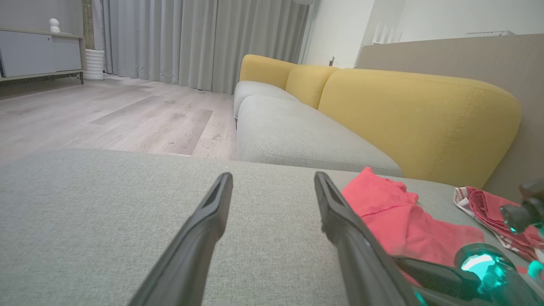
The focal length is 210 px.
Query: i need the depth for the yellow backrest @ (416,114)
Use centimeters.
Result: Approximately 76.5 centimeters.
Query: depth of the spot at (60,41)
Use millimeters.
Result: Approximately 1749 millimeters.
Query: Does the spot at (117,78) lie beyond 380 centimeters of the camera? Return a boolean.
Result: False
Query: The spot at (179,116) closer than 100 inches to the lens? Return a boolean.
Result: True
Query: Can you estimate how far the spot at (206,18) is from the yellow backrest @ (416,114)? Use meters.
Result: Approximately 3.183 meters.
